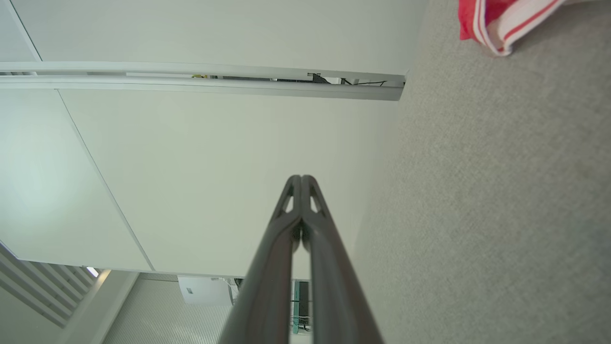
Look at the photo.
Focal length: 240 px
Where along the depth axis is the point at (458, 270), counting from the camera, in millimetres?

191

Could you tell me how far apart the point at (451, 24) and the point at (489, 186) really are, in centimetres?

16.6

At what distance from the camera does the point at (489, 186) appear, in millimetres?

164

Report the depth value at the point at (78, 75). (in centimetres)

67.5

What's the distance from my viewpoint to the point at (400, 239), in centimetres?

30.9

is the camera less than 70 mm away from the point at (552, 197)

No

